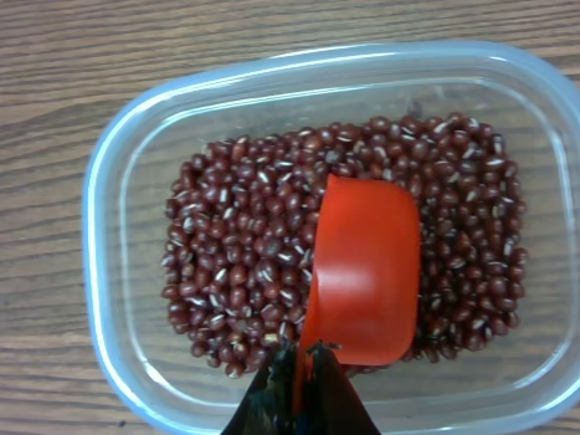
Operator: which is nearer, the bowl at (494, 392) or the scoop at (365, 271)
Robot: The scoop.
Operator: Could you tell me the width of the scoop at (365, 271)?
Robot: 2.9 cm.
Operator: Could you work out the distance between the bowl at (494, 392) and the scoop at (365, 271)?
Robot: 11.8 cm.
